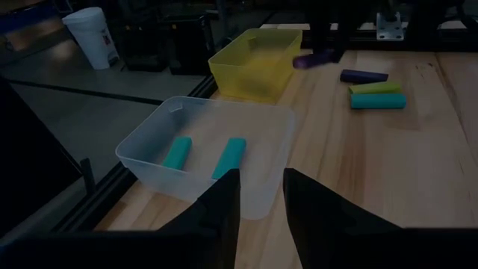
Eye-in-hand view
**Which horizontal direction should the lime green block located at (x=387, y=87) be moved so that it is in the centre of the image, not off to one side?**
Left.

**Considering only straight-line distance, is the purple block located at (x=355, y=77) more than 20 cm from the gripper's fingertips?**
Yes.

**Moving 13 cm along the pointing direction, do the gripper's fingertips overshoot the lime green block located at (x=387, y=87)?**
No.

